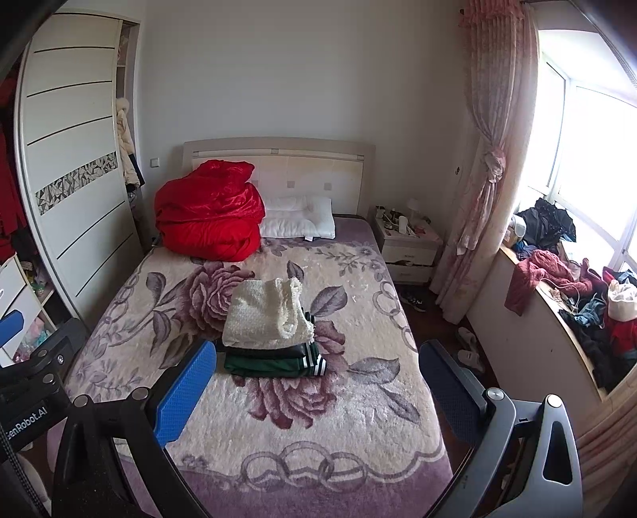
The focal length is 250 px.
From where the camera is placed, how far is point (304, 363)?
2.943 feet

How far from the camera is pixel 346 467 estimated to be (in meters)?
0.621

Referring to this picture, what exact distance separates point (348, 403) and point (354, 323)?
428mm

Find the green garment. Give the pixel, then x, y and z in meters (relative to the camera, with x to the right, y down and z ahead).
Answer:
(275, 365), at (-0.157, 0.369, 0.889)

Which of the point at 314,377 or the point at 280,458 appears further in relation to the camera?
the point at 314,377

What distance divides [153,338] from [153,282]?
481mm

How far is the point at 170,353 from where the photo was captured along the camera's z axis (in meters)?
0.962

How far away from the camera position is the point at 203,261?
1530 millimetres

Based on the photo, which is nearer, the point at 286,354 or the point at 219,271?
the point at 286,354

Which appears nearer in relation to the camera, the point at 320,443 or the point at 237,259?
the point at 320,443

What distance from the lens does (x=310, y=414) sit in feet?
2.571

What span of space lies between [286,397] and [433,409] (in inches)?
23.45

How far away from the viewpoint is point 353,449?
678 mm

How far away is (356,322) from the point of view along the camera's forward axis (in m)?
1.172

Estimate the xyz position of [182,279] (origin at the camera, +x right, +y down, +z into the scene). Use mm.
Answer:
(-843, 62, 1386)

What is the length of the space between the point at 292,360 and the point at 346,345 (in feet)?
0.911

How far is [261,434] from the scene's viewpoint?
702mm

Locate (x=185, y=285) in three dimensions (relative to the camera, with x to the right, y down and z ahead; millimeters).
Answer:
(-796, 94, 1347)

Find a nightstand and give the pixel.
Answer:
(410, 247)
